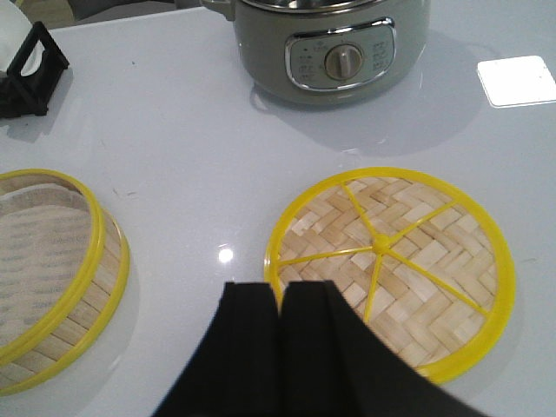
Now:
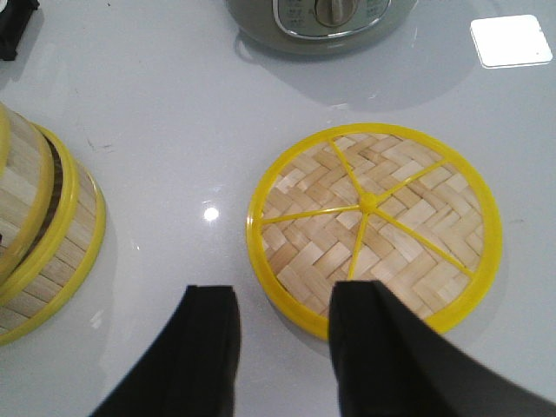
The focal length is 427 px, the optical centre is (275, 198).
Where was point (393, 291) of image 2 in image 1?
[410, 331]
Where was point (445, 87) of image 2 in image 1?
[451, 132]
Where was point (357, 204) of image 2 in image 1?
[370, 245]
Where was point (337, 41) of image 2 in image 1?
[346, 92]
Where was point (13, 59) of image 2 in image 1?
[44, 114]
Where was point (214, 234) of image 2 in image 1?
[232, 275]
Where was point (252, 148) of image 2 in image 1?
[268, 192]
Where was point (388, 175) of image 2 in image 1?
[400, 216]
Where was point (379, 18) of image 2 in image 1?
[385, 71]
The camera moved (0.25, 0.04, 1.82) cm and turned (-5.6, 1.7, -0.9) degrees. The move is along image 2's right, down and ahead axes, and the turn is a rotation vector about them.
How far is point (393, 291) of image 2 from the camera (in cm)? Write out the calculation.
Match in image 1: (410, 331)
Lens distortion: small
With the camera's turn undone = (410, 331) rotated by (5.6, -1.7, 0.9) degrees = (391, 287)
Parallax in y = 287 - 291 = -4 px, too small to triangulate
Estimated depth ≈ 33.2 cm
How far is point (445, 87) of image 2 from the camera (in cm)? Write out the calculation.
Match in image 1: (451, 132)
Lens distortion: small
With the camera's turn undone = (451, 132) rotated by (5.6, -1.7, 0.9) degrees = (441, 92)
Parallax in y = 92 - 87 = 5 px, too small to triangulate
Estimated depth ≈ 47.4 cm
